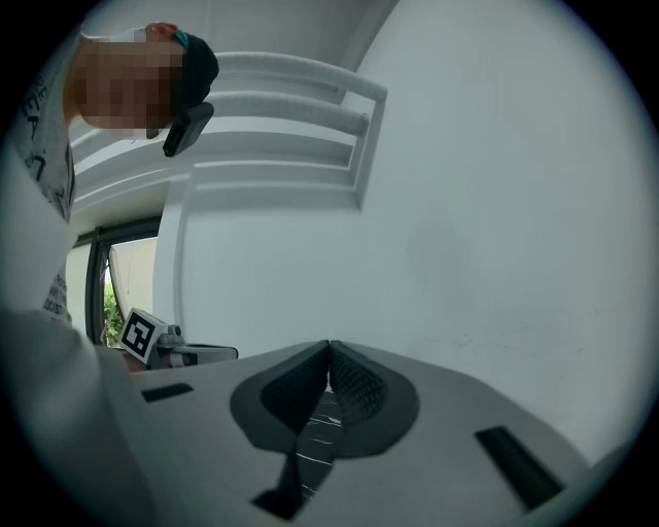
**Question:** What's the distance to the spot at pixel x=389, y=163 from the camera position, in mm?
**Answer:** About 644 millimetres

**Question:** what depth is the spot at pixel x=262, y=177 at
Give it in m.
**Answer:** About 0.760 metres

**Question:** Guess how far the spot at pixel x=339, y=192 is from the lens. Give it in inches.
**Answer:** About 36.1 inches

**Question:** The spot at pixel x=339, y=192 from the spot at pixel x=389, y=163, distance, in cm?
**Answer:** About 35.9 centimetres

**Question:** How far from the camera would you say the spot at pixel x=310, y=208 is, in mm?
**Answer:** About 813 millimetres

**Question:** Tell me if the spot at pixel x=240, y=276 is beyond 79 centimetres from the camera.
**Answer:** No

